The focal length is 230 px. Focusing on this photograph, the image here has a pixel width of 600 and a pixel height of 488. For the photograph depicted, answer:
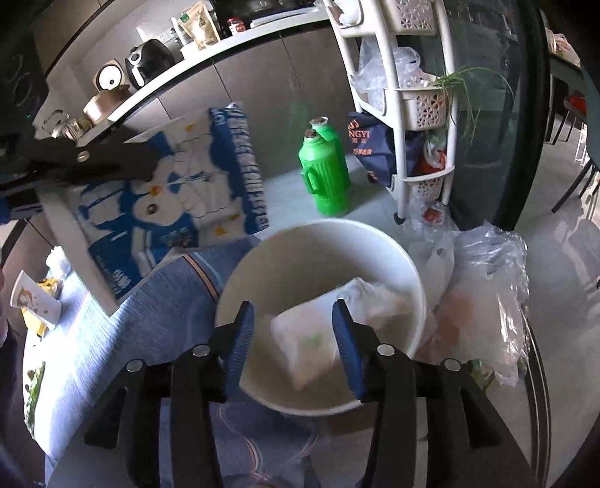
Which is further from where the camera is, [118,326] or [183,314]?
[183,314]

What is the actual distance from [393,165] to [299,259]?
0.560 metres

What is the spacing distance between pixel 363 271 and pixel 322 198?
610 mm

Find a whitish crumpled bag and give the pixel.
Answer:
[319, 338]

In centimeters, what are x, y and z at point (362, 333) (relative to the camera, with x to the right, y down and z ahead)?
(2.8, 3.3, 8.8)

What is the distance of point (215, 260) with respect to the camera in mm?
228

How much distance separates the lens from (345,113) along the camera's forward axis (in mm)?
908

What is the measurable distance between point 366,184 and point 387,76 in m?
0.590

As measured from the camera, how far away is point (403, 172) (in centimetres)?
61.1

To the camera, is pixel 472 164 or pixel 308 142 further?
pixel 308 142

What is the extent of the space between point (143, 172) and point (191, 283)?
12.8cm

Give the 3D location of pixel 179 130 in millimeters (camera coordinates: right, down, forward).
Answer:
(-58, -62, 95)

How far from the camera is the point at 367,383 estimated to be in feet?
0.213

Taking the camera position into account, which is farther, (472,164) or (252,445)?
(472,164)

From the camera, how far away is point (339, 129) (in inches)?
38.34

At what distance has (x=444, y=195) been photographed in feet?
2.229

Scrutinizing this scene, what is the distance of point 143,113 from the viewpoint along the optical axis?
783 mm

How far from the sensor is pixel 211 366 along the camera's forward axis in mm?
71
